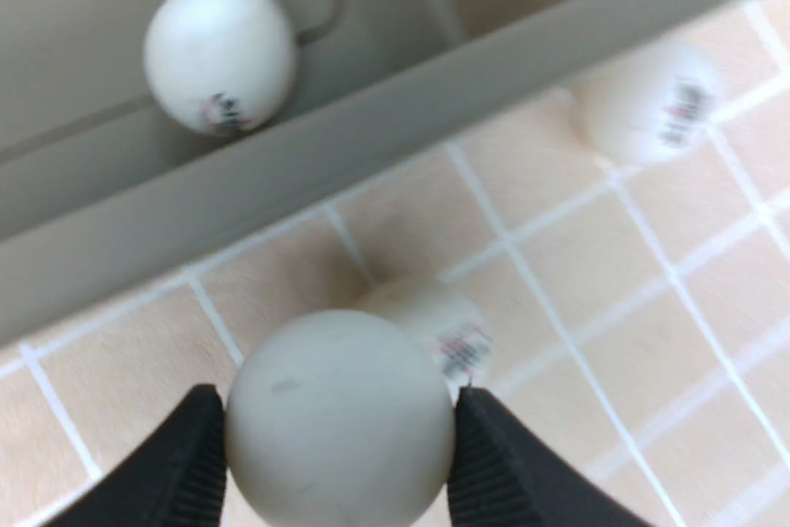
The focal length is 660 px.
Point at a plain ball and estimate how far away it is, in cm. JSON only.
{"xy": [339, 432], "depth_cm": 9.8}
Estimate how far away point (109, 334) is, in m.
0.186
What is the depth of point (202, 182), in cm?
10.7
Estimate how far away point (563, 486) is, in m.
0.084
